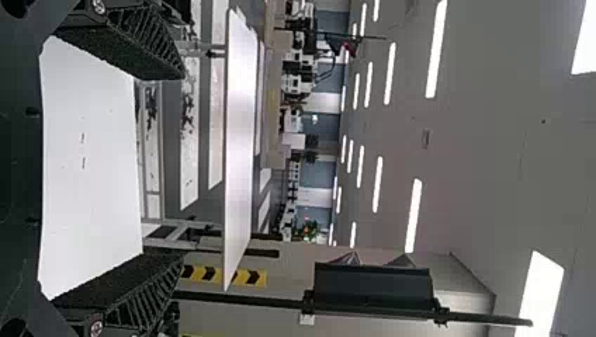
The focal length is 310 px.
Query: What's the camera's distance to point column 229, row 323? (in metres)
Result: That's 2.633 m.
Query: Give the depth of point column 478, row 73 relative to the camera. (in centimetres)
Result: It's 301.6 cm away.
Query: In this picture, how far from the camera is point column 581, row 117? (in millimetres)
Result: Roughly 1817 mm.
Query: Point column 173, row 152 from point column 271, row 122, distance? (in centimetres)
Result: I'd say 500.8 cm.
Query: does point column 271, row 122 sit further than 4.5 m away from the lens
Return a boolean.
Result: true
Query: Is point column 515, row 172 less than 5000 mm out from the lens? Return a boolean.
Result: true
